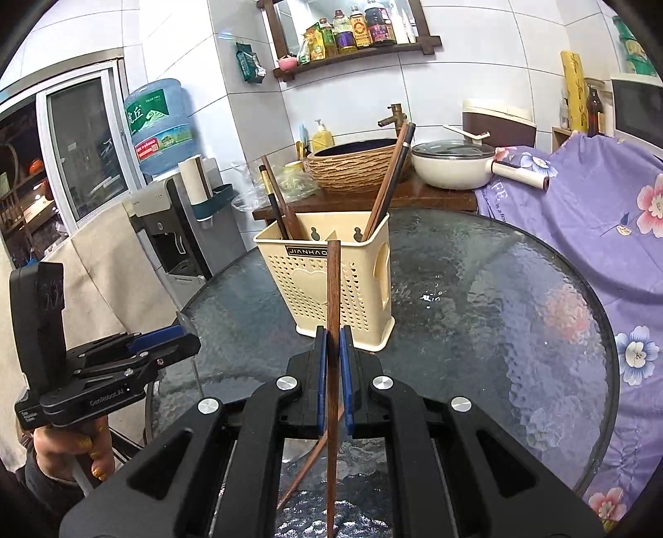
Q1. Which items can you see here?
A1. There are chopsticks, a utensil holder, a glass table, a pot, a woven basket, a water jug, a paper roll, bottles on a shelf and a floral cloth.

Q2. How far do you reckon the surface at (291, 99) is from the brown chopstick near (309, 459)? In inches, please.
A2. Roughly 53.1 inches.

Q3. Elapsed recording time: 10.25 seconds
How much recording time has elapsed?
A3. 10.25 seconds

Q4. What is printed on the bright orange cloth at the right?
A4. Flowers, but the cloth is purple.

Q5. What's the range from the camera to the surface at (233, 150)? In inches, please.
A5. Maybe 34.7 inches.

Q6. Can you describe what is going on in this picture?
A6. A black gripper holds a brown stick upright over a round glass table in a tiled kitchen. A holder with more sticks stands on the table, and a person's hand grips another dark device at the left. Cookware, a water bottle and a flowery cloth are in the background.

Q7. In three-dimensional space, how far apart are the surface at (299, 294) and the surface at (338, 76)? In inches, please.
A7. Approximately 43.4 inches.

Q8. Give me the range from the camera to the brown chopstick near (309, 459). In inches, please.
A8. The camera is 7.8 inches from the brown chopstick near (309, 459).

